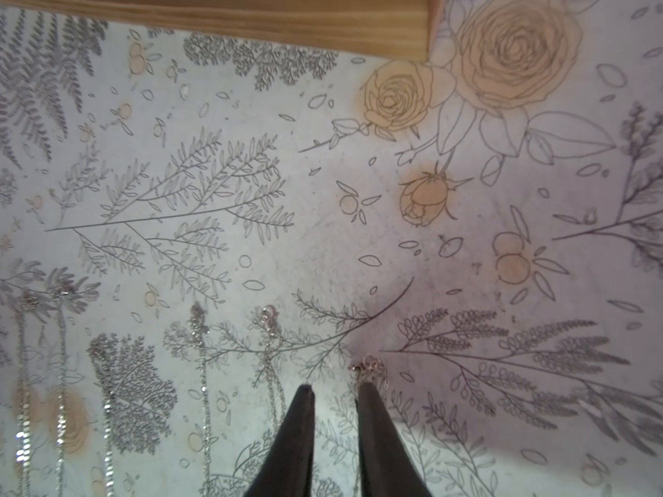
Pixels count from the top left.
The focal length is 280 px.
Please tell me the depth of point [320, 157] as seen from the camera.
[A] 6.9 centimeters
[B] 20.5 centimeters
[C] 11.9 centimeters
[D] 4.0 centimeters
C
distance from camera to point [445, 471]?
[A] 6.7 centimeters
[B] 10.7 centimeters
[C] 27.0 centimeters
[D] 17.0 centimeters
B
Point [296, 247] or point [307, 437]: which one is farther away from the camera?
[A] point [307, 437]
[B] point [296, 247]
B
